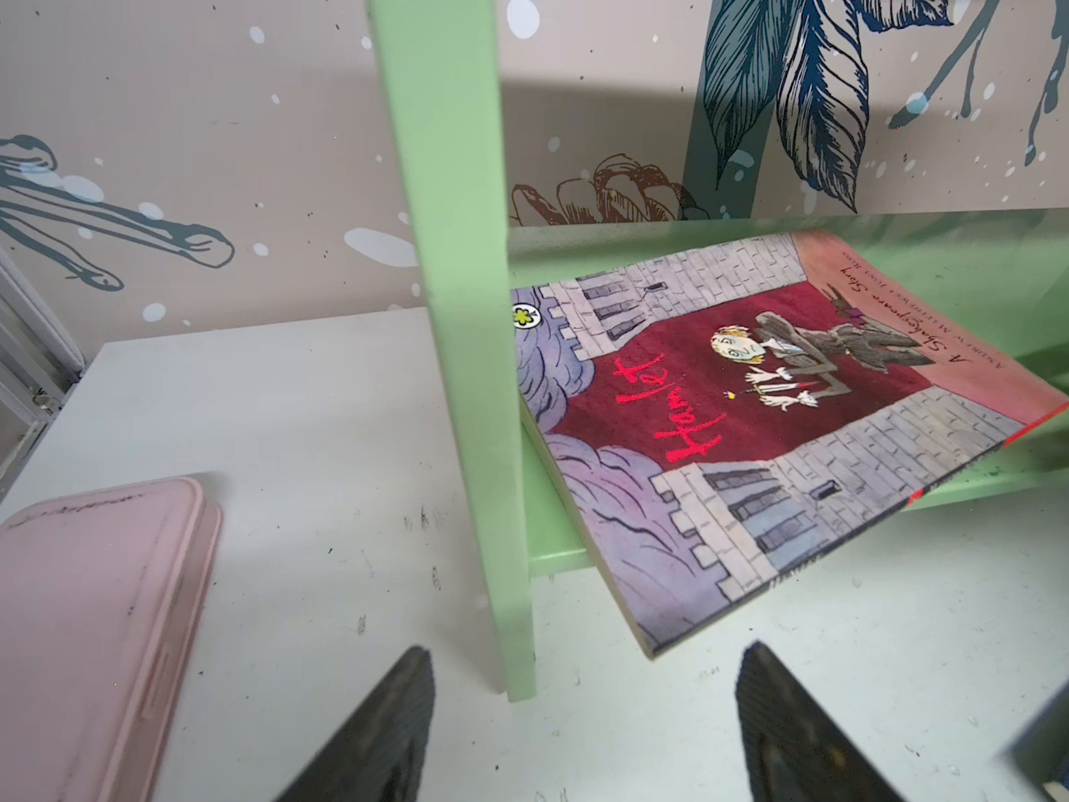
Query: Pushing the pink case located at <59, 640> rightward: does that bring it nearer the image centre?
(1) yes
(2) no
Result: 1
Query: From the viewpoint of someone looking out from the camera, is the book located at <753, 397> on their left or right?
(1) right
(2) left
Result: 1
